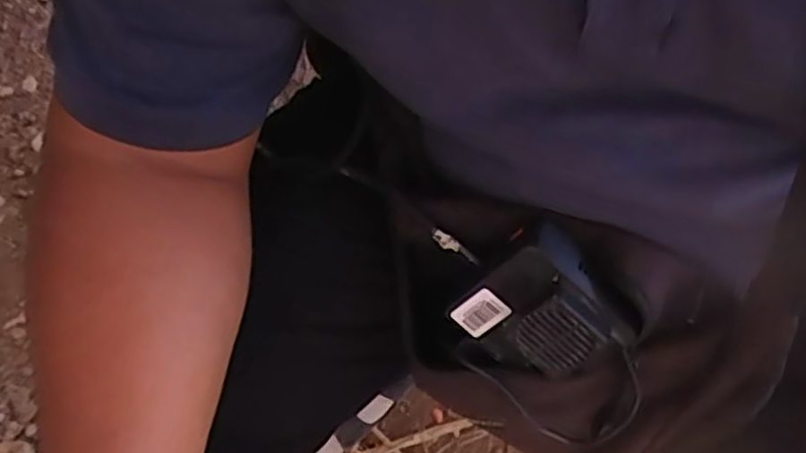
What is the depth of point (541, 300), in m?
0.352
